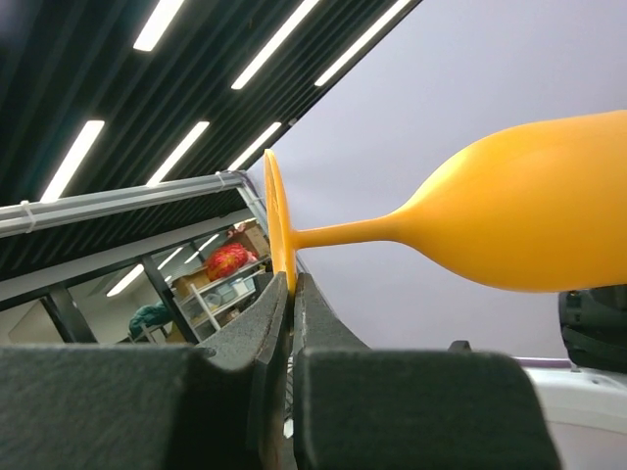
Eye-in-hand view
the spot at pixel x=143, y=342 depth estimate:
410 centimeters
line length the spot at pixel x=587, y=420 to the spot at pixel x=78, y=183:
314 centimeters
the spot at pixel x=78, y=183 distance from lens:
275 centimeters
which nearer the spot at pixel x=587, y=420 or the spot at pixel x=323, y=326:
The spot at pixel x=323, y=326
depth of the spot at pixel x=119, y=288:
426 centimeters
